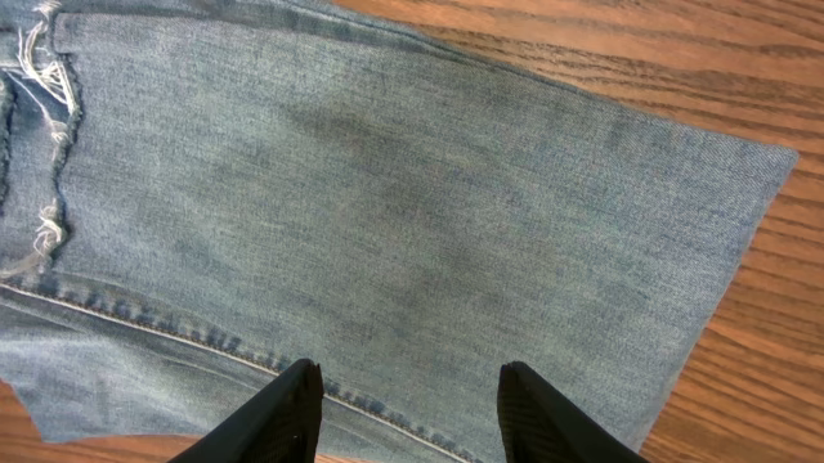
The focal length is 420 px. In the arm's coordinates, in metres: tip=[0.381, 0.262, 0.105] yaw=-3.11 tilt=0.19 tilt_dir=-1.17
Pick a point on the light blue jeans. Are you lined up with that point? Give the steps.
Light blue jeans: at (301, 187)
Going straight down, the gripper lands at: (425, 245)
Offset right in the picture ≈ -0.060 m
Offset up in the picture ≈ 0.028 m
Picture right, in the arm's axes = (cos(yaw), sin(yaw)) = (cos(-3.11), sin(-3.11)) = (-1.000, -0.032)
Picture up, in the arm's axes = (-sin(yaw), cos(yaw)) = (0.032, -1.000)
Move = offset right * picture right + offset up * picture up = -0.060 * (-1.000, -0.032) + 0.028 * (0.032, -1.000) = (0.061, -0.026) m
Goal = tip + move = (0.381, 0.262) + (0.061, -0.026) = (0.442, 0.236) m
Distance to move = sqrt(0.061^2 + (-0.026)^2) = 0.066 m
Lined up (within 0.02 m)? 0.066 >= 0.02, so no
